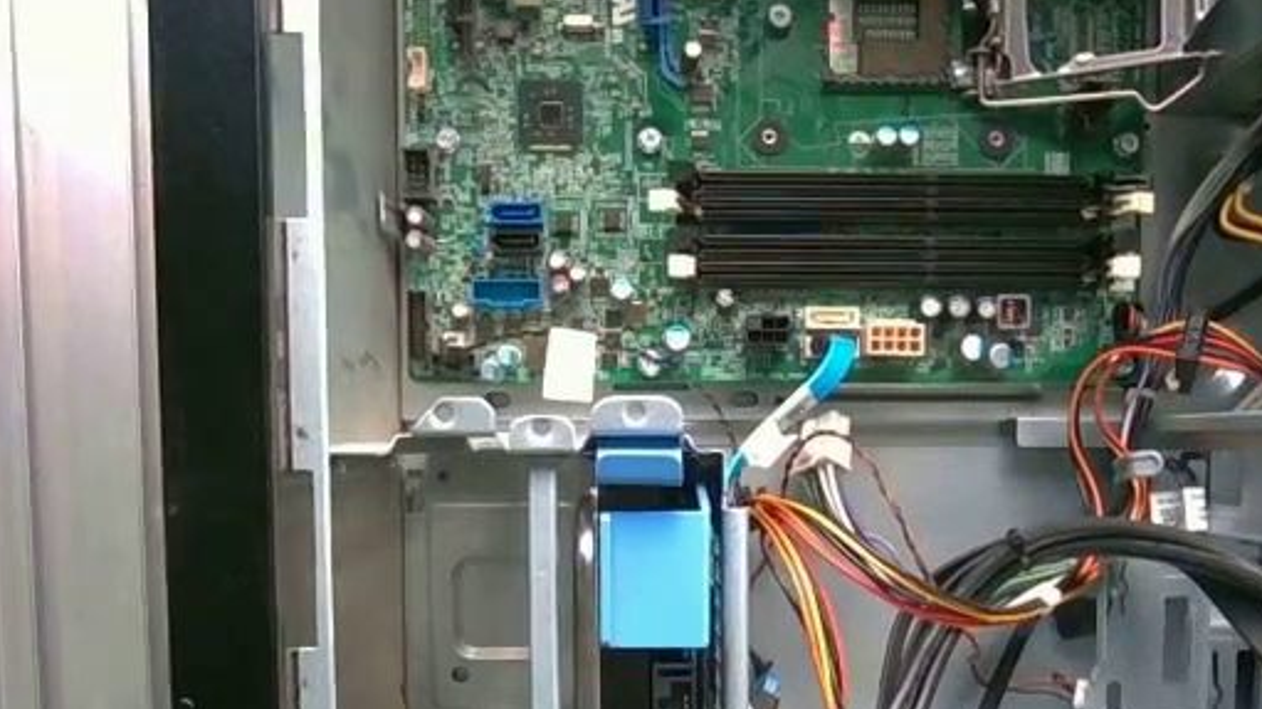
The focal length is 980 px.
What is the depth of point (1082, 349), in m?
0.331
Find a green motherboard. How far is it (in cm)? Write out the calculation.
Location: (702, 146)
Edge pixels: (406, 142), (1142, 142)
Apparent span = 1142 − 406 = 736 px
True span ≈ 24.6 cm
Distance from the camera = focal length × true span / apparent span = 980 × 24.6 / 736 = 32.8 cm
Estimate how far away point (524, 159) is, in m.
0.324
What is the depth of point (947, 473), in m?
0.346
